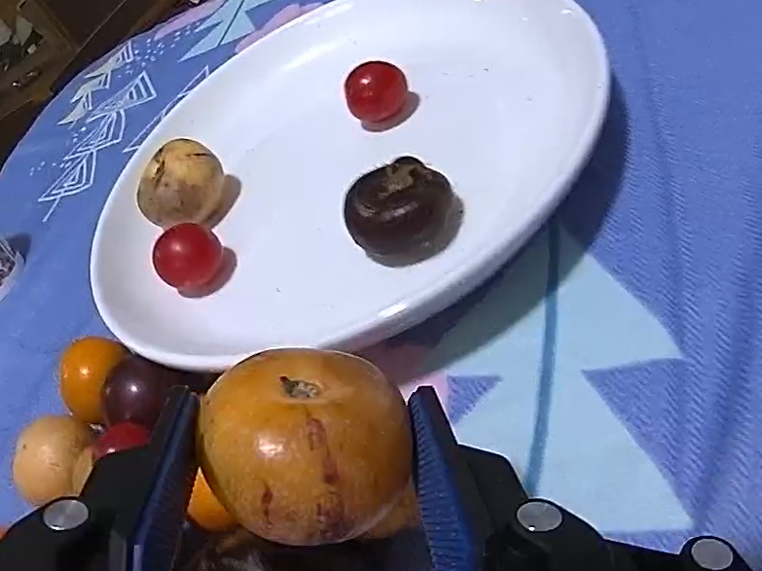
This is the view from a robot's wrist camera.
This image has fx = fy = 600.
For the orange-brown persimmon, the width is 3.8 cm.
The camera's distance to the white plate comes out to 24.1 cm.
